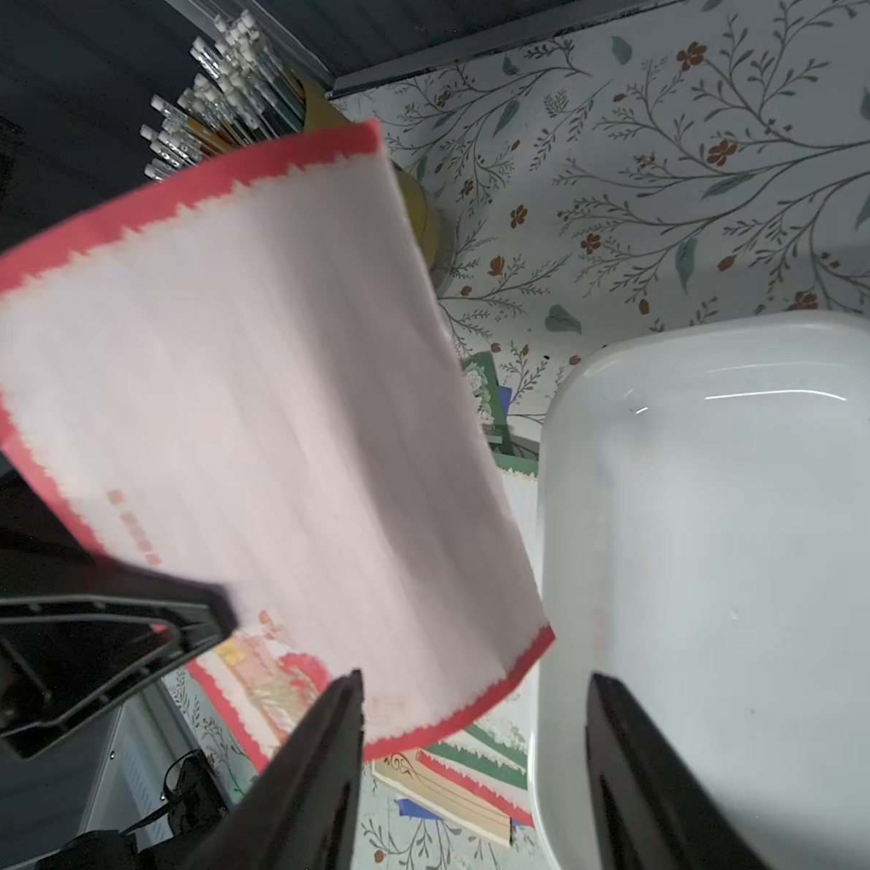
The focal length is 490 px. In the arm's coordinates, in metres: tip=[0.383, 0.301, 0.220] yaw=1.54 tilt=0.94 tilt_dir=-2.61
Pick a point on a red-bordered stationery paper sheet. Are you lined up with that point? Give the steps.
Red-bordered stationery paper sheet: pixel (204, 351)
Spot straight below the gripper: (483, 705)
Offset right in the picture ≈ -0.049 m
Offset up in the picture ≈ 0.067 m
Picture right, in the arm's axes = (cos(yaw), sin(yaw)) = (cos(1.54), sin(1.54)) = (0.031, 1.000)
Picture up, in the arm's axes = (-sin(yaw), cos(yaw)) = (-1.000, 0.031)
Move = offset right × picture right + offset up × picture up = -0.049 × (0.031, 1.000) + 0.067 × (-1.000, 0.031) = (-0.069, -0.047) m
Target = tip + move = (0.383, 0.301) + (-0.069, -0.047) = (0.314, 0.254) m
Length of the move = √((-0.069)² + (-0.047)²) = 0.083 m
Lined up (within 0.02 m)? 0.083 ≥ 0.02, so no
